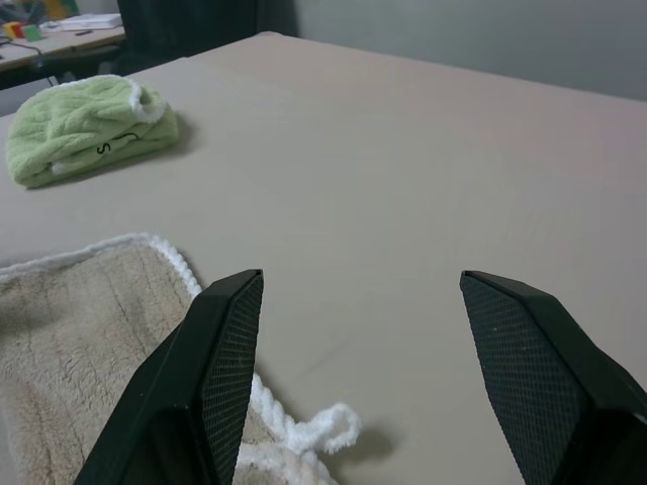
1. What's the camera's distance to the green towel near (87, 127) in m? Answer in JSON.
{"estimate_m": 0.40}
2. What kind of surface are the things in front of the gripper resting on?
They are resting on a plain, light-coloured tabletop.
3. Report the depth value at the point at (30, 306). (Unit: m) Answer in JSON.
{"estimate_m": 0.25}
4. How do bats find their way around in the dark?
Many bats use echolocation, making high-pitched calls and listening for the echoes.
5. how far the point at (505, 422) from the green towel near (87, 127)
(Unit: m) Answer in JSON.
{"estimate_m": 0.45}
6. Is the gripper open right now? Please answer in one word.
Yes
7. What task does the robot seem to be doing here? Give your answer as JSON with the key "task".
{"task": "handling or folding towels"}
